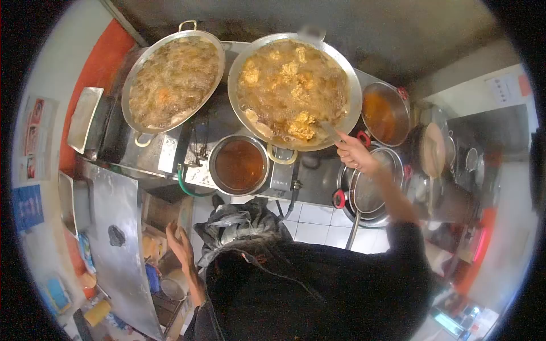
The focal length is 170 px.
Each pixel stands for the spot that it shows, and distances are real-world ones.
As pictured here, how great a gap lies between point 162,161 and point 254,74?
0.56 meters

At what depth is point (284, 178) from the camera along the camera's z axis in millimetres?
739

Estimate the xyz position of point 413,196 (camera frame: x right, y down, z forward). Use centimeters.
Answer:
(80.7, 14.7, 80.5)

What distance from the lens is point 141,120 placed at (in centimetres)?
50.6

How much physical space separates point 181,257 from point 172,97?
0.56 m

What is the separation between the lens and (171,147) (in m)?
0.69

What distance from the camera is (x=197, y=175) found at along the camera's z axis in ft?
2.49

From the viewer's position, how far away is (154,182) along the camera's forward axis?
0.95m

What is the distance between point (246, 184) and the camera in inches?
28.90

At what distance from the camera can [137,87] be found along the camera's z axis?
0.49 m

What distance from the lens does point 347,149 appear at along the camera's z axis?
46.6cm

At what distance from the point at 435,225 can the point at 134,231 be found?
211.0 centimetres

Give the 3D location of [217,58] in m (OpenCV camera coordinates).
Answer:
(-0.228, -0.422, 0.522)

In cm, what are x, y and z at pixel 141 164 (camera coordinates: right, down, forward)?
(-76.9, -3.8, 75.9)

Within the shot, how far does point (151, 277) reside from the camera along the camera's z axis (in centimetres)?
98.0

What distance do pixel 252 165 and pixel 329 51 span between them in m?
0.59
